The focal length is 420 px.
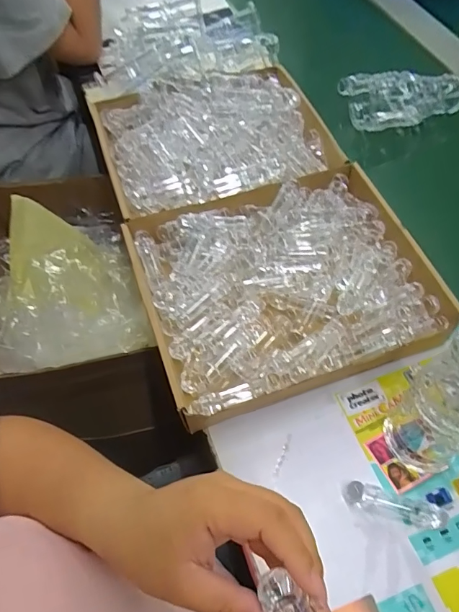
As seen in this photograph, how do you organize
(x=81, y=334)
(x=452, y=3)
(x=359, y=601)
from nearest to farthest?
(x=359, y=601) → (x=81, y=334) → (x=452, y=3)

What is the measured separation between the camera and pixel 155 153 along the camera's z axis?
673mm

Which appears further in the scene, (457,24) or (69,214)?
(457,24)

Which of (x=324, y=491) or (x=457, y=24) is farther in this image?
(x=457, y=24)

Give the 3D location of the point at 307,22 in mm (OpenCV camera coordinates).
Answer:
(257, -853, 1501)

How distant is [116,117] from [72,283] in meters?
0.30

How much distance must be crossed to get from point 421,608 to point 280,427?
0.21 m

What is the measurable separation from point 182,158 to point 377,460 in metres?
0.47

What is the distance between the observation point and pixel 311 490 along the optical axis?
0.39m

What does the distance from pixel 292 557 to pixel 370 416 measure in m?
0.28

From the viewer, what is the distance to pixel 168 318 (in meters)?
0.47

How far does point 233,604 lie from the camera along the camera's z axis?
0.18 m

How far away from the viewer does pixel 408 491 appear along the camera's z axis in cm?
37.2

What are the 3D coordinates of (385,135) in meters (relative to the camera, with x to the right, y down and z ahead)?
(0.275, -0.283, 0.781)

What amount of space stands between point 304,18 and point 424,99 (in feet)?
3.05

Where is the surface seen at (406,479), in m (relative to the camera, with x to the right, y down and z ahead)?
(0.177, 0.173, 0.380)

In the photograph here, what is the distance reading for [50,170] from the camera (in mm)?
966

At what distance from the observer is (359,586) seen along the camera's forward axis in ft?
1.06

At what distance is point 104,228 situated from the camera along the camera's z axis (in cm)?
91.7

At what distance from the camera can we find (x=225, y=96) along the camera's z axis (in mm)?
685

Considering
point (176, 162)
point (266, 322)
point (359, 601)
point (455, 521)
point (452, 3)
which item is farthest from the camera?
point (452, 3)

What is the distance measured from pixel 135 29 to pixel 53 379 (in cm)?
60.3

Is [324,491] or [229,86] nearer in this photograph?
[324,491]
